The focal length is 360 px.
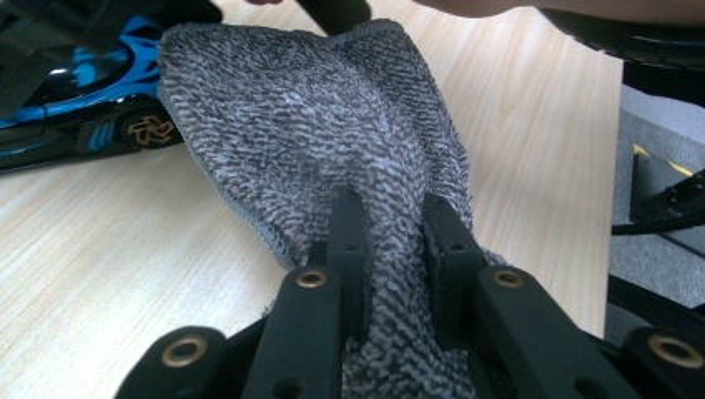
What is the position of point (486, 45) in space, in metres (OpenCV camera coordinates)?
(0.089, -0.102, 0.239)

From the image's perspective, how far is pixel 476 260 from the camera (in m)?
0.074

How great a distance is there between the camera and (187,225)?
0.140 m

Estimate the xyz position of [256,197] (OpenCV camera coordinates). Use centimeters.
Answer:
(-2.6, -0.1, 9.8)

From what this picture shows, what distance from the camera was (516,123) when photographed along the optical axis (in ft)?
0.676

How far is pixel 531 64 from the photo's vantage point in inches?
9.39

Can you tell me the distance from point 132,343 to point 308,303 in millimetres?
89

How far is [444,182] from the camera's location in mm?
106

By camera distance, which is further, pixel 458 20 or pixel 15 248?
pixel 458 20

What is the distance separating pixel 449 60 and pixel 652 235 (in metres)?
1.193

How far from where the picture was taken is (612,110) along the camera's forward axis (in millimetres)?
231

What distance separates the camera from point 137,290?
12.5 centimetres

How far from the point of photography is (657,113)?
1.327 m

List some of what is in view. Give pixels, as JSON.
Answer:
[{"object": "grey knitted cloth", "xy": [333, 142]}]

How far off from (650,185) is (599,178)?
1.218 m

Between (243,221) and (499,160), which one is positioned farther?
(499,160)

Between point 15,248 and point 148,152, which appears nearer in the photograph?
point 15,248

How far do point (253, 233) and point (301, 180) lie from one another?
5.5cm
